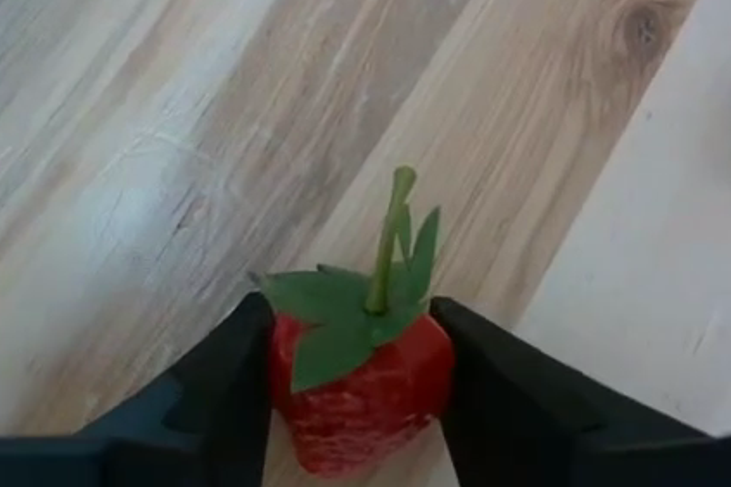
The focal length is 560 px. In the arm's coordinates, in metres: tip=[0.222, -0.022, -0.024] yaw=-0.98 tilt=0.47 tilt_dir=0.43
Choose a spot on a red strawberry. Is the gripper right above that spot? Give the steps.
Red strawberry: pixel (360, 382)
Where the gripper would land: (349, 326)
Gap right in the image ≈ -0.003 m
Gap up in the image ≈ -0.008 m
Image right, in the arm's axes = (cos(yaw), sin(yaw)) = (cos(-0.98), sin(-0.98)) = (0.557, -0.830)
Image up, in the arm's axes = (-sin(yaw), cos(yaw)) = (0.830, 0.557)
Move = gap right × image right + gap up × image up = -0.003 × (0.557, -0.830) + (-0.008) × (0.830, 0.557) = (-0.008, -0.002) m
Target = tip + move = (0.222, -0.022) + (-0.008, -0.002) = (0.214, -0.024) m
Length of the move = √((-0.008)² + (-0.002)²) = 0.008 m
Lined up (within 0.02 m)? 0.008 < 0.02, so yes
